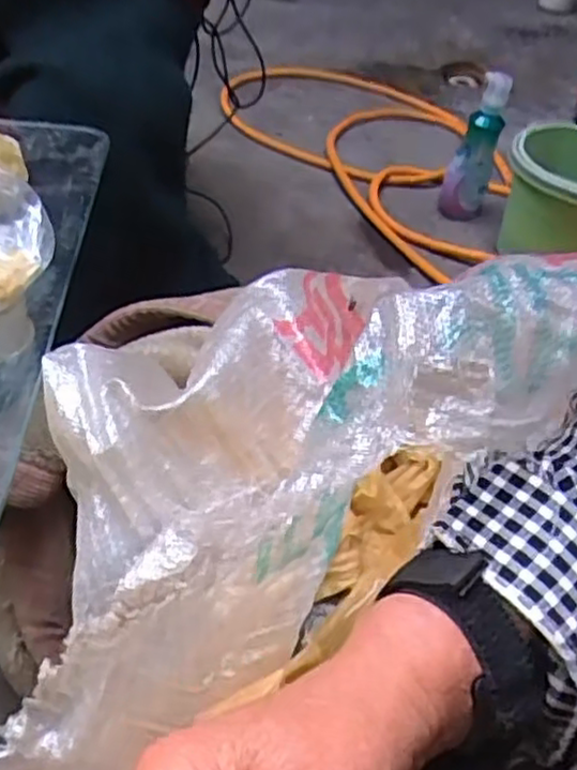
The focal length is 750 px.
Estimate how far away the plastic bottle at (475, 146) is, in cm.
145.6
